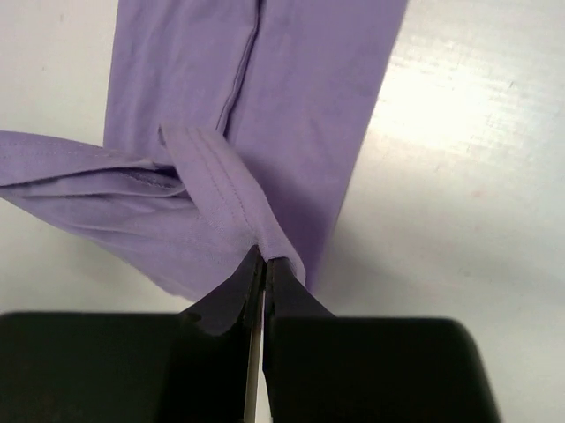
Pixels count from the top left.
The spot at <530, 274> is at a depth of 0.213 metres.
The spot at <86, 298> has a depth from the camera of 0.352 metres.
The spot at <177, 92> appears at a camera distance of 0.282 metres.
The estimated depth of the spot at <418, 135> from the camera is 0.224 metres.
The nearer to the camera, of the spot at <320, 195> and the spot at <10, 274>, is the spot at <320, 195>.
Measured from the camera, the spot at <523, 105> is 0.202 metres away.
